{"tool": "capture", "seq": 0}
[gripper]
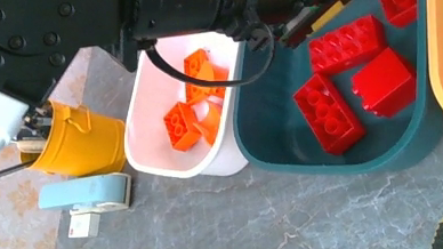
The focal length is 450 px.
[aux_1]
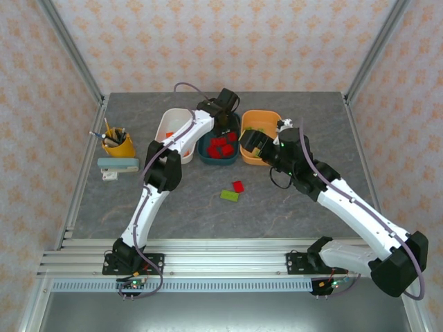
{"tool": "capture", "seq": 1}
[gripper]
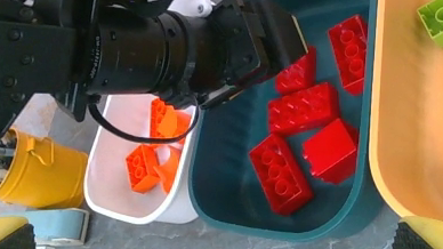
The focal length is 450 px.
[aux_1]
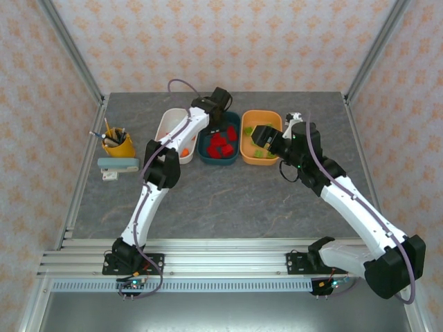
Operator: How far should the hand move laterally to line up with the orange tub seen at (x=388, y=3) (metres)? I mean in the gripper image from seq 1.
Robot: 0.132 m to the right
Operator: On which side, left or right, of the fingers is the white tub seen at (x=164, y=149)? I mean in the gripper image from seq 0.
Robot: left
